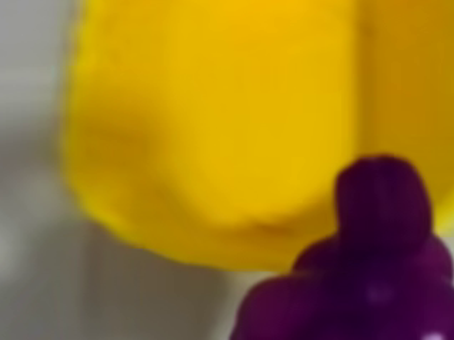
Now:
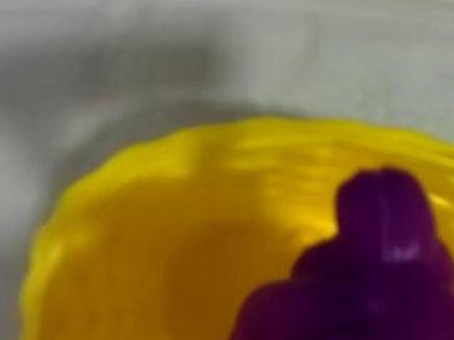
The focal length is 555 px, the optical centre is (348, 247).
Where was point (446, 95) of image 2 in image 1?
out of view
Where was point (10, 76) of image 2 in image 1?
out of view
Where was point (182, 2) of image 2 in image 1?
out of view
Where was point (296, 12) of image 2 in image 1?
out of view
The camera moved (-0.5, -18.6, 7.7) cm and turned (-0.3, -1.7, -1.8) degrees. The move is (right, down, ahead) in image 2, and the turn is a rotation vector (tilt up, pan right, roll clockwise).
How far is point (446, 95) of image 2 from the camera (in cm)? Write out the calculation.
Same point in image 1: out of view, so can't triangulate
Depth by eye ≈ 28.8 cm
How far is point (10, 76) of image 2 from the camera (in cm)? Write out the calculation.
Same point in image 1: out of view, so can't triangulate
Depth by eye ≈ 25.8 cm
